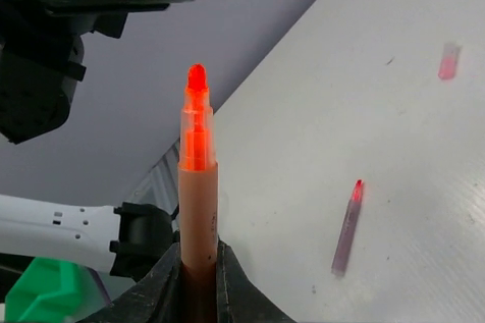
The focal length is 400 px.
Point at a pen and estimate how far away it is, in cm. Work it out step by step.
Location: (198, 160)
Endpoints: (179, 221), (216, 221)
Apparent size = 216 - 179 = 37 px
True size ≈ 1.0 cm
Depth = focal length × true size / apparent size = 400 × 1.0 / 37 = 10.8 cm
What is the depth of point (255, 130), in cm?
60.2
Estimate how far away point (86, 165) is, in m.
0.732
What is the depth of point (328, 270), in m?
0.418
